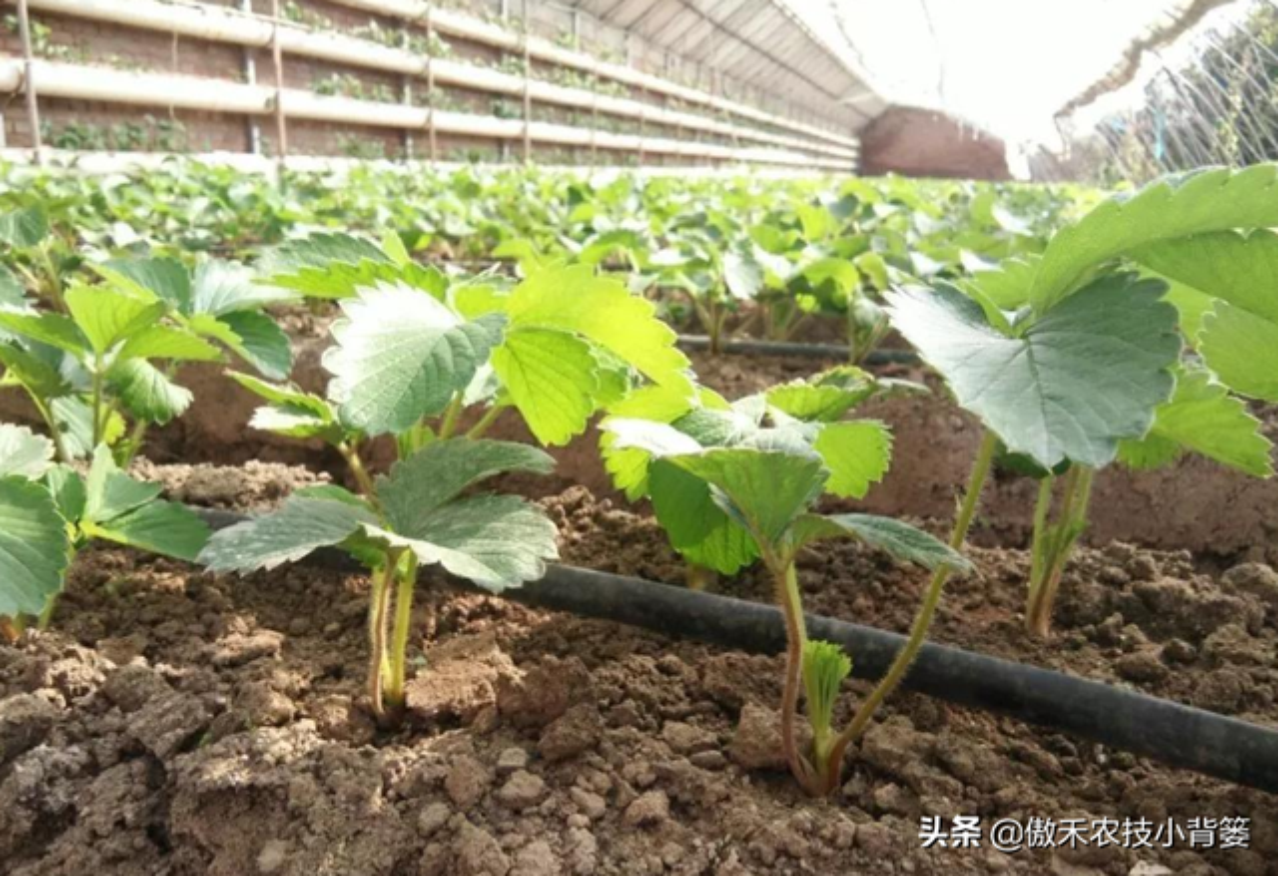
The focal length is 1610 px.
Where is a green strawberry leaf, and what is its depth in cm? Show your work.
Position in the image: (1053, 366)
Endpoints: (893, 324), (1173, 380)
Span in pixels = √((1173 - 893)² + (380 - 324)²) = 286 px
Actual span ≈ 7.6 cm
Distance from the camera = focal length × actual span / span in pixels = 1610 × 7.6 / 286 = 42.8 cm
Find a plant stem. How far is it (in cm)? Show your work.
Position in the image: (923, 611)
Endpoints: (827, 791), (995, 436)
Span in pixels = √((995 - 827)² + (791 - 436)²) = 393 px
Actual span ≈ 12.1 cm
Distance from the camera = focal length × actual span / span in pixels = 1610 × 12.1 / 393 = 49.6 cm
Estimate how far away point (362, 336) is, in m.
0.463
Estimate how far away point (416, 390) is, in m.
0.459
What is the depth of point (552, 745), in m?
0.515
